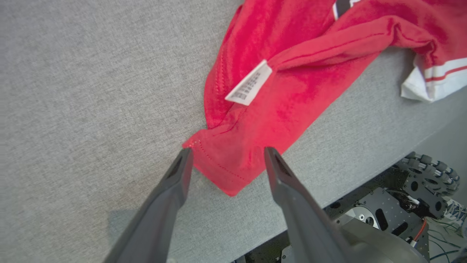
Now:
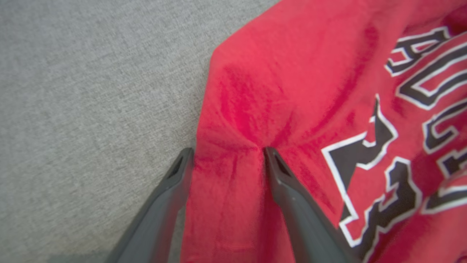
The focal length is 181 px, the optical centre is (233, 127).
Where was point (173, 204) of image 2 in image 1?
on the gripper
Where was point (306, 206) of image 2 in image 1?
on the gripper
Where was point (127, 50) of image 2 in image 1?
out of view
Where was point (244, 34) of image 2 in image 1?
out of view
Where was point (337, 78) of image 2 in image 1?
out of view
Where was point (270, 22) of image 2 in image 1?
out of view
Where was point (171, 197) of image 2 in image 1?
on the gripper
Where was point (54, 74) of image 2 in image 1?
out of view
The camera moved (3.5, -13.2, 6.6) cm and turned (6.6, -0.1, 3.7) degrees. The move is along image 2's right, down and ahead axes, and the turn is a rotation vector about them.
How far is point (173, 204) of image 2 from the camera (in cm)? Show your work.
In image 1: it moves with the camera, so can't triangulate
Depth ≈ 7.2 cm
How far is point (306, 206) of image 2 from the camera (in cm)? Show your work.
In image 1: it moves with the camera, so can't triangulate
Depth ≈ 6.6 cm
